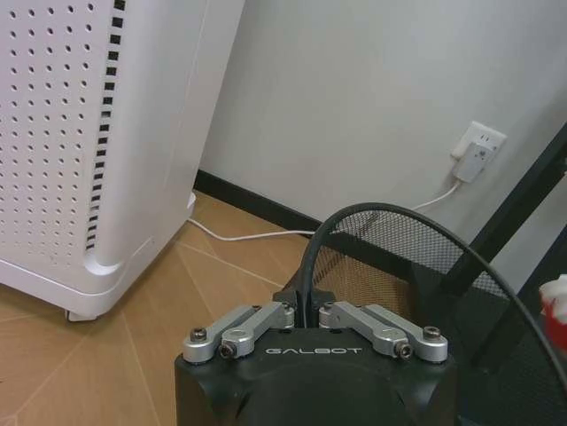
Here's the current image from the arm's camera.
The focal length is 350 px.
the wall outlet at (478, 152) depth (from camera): 763 mm.
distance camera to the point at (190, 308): 622 mm.
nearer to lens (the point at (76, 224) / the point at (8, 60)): The point at (8, 60).
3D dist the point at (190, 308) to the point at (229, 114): 481 mm.
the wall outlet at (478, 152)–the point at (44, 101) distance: 787 mm.
